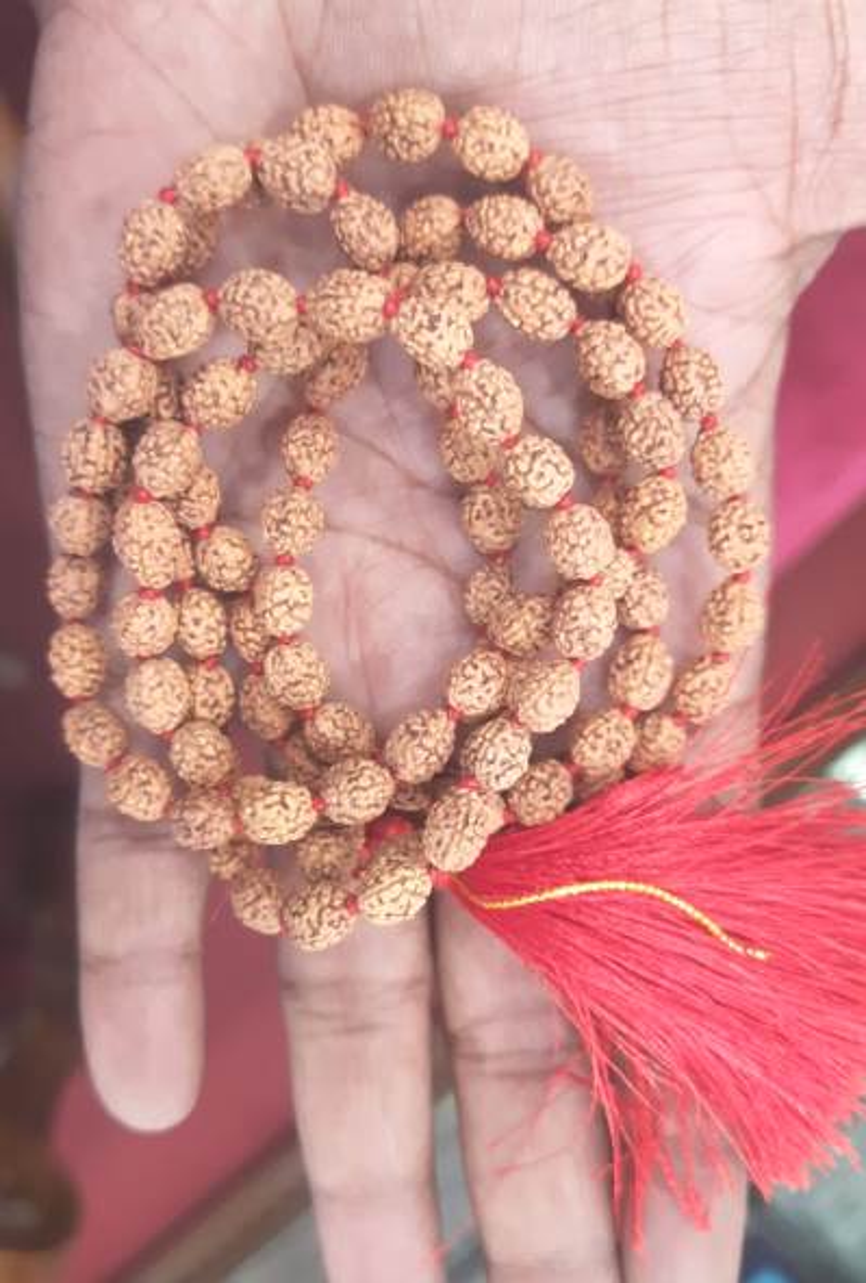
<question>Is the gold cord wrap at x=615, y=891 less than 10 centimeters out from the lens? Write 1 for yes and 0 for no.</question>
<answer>0</answer>
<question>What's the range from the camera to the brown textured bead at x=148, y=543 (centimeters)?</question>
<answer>23.3 centimeters</answer>
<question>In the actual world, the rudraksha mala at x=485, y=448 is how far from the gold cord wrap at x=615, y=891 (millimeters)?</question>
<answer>53 millimeters</answer>
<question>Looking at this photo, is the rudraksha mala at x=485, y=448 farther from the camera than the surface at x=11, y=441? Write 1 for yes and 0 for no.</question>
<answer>0</answer>
